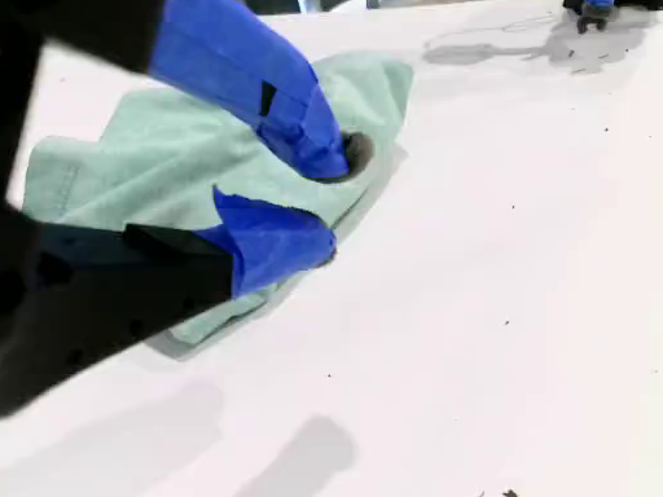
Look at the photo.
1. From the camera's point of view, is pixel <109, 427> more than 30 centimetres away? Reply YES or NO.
NO
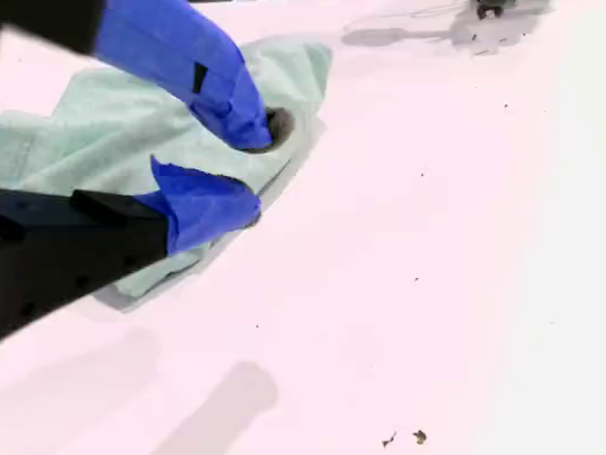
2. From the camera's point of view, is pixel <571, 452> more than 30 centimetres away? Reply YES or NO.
NO
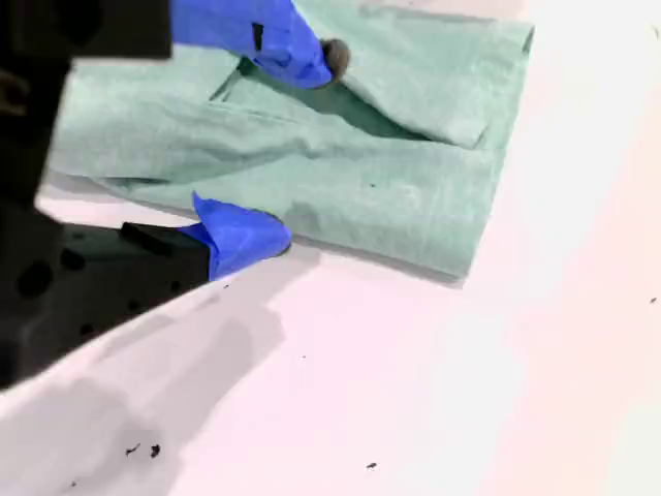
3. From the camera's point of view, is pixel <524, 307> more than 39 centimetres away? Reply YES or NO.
NO
